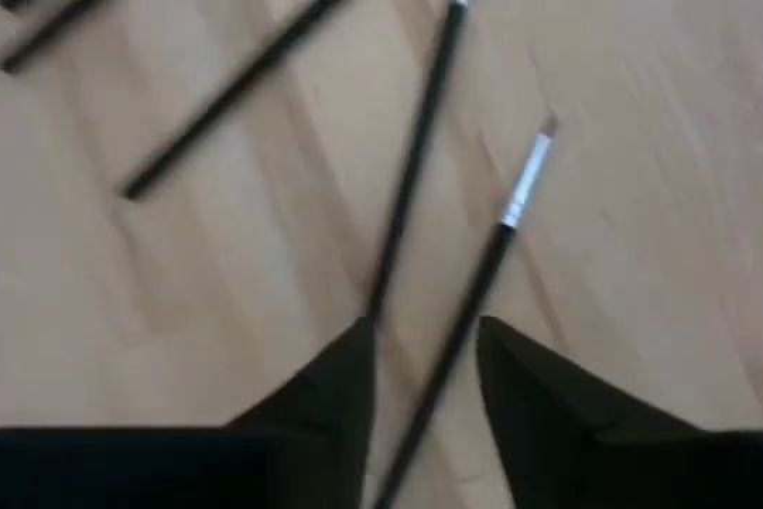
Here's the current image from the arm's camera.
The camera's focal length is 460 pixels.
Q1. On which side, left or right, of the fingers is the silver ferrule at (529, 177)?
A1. Right

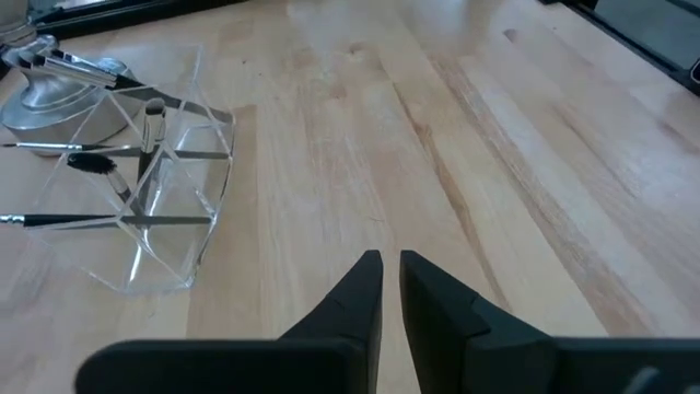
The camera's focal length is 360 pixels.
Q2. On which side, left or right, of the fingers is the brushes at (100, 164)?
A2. Left

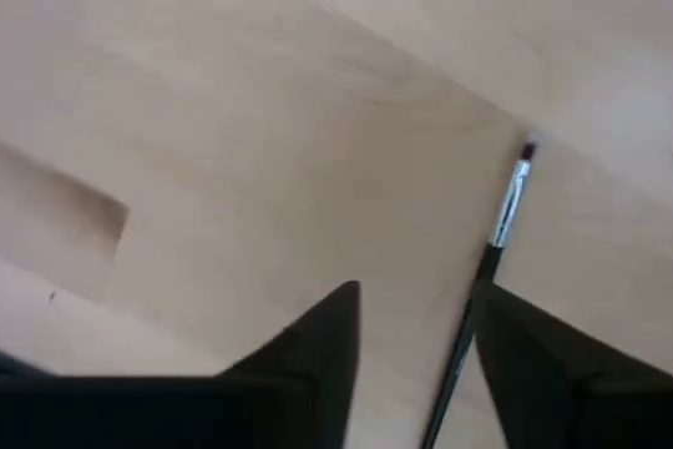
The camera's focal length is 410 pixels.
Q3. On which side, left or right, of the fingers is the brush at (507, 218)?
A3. Right

